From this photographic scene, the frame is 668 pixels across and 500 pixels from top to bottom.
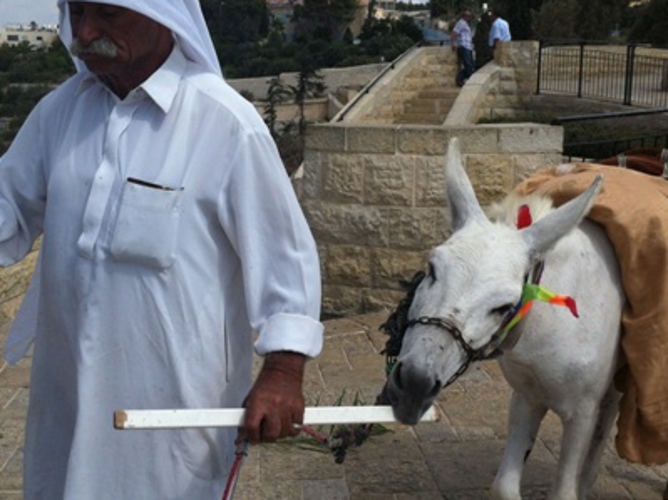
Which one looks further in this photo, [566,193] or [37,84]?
[37,84]

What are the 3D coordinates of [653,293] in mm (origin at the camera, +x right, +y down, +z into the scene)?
(1040, 141, 2883)

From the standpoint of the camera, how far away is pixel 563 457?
312 cm

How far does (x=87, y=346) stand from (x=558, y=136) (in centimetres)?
551

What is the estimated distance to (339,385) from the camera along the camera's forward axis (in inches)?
221

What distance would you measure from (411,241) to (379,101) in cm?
1340

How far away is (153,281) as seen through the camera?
7.05 ft

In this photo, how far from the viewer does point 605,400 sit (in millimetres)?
3262

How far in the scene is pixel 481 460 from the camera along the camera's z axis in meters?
4.46

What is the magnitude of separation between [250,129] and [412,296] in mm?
701

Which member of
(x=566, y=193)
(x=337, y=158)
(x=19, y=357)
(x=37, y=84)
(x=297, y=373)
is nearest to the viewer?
(x=297, y=373)

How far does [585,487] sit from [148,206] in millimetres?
2412

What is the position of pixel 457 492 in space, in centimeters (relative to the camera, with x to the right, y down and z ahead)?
(57, 112, 410)

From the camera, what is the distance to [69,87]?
95.0 inches

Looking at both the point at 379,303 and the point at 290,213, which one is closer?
the point at 290,213

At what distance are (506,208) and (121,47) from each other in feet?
4.04

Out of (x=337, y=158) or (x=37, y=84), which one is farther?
(x=37, y=84)

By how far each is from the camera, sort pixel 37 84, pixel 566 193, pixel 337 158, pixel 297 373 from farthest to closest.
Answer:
pixel 37 84
pixel 337 158
pixel 566 193
pixel 297 373

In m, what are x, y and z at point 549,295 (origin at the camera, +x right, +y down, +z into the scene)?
(0.61, 0.13, 2.49)

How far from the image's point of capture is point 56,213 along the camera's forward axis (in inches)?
89.1

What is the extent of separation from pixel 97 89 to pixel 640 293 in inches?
71.2

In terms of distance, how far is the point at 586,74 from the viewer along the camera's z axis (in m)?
21.7

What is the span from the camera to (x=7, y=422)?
488 centimetres
